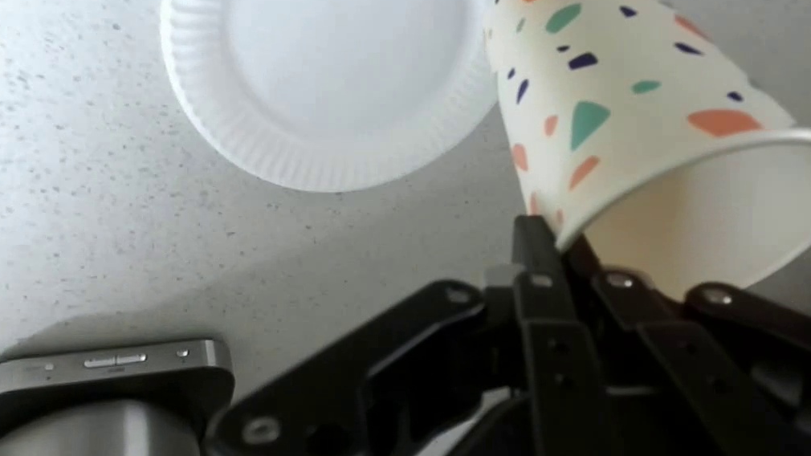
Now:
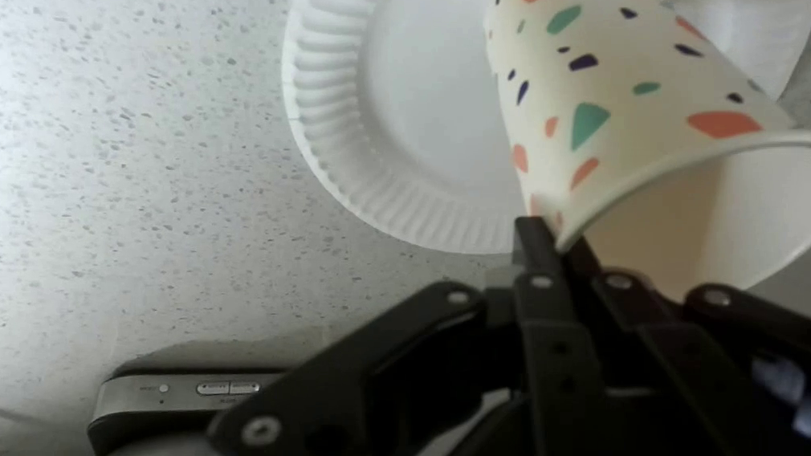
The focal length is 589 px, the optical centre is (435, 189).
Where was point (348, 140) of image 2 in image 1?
[215, 94]
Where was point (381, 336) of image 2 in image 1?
on the gripper
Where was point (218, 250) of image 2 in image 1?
[102, 211]
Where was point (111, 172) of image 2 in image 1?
[4, 133]
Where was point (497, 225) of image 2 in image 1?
[345, 172]
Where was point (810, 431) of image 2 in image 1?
on the gripper
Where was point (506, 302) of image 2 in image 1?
on the gripper
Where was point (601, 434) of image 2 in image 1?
on the gripper
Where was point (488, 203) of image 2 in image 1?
[335, 151]
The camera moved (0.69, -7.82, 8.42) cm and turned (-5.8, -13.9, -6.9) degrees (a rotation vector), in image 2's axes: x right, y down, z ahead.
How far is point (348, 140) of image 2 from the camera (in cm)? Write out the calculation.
Match in image 1: (215, 94)
Lens distortion: small
With the camera's turn undone = (215, 94) rotated by (5.8, 13.9, 6.9) degrees = (380, 22)
Shift in y = 22 - 140 = -118 px
Pixels from centre = 22 - 189 = -167 px
Depth = (focal length * move down - pixels from centre * move ahead) / shift = (589 * (-7.82) - (-167) * 8.42) / (-118) = (-4605.98 - (-1406.14)) / (-118) = -3199.84 / (-118) = 27.1 cm
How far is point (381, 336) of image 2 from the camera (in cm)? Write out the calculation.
Match in image 1: it moves with the camera, so can't triangulate
Depth by eye ~ 10.6 cm
